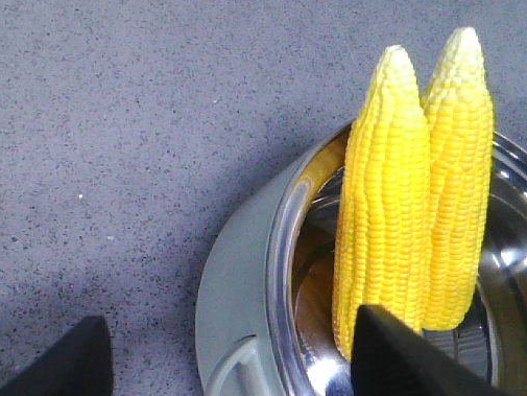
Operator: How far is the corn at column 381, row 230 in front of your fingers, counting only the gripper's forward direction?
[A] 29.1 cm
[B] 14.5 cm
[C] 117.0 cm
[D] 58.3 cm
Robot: [B] 14.5 cm
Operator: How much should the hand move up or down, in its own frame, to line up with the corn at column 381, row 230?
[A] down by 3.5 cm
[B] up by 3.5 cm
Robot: [A] down by 3.5 cm
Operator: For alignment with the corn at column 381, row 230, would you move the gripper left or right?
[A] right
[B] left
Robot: [A] right
